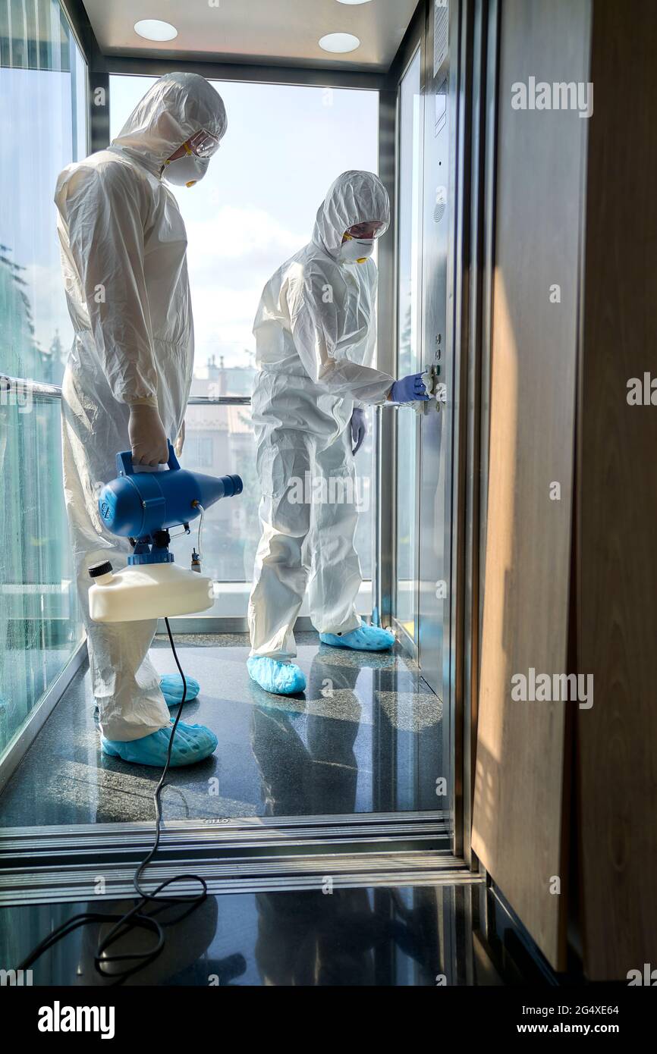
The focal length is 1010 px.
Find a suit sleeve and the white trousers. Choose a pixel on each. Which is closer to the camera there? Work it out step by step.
Suit sleeve: at (113, 274), depth ≈ 234.7 cm
White trousers: at (304, 540), depth ≈ 338.8 cm
Depths: 234.7 < 338.8
Closer: suit sleeve
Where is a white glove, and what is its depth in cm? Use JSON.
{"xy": [146, 435], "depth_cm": 233.1}
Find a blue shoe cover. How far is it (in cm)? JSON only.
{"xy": [158, 746], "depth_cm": 268.7}
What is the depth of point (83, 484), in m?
2.599
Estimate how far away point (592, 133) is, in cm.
174.5
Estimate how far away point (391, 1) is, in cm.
330.8
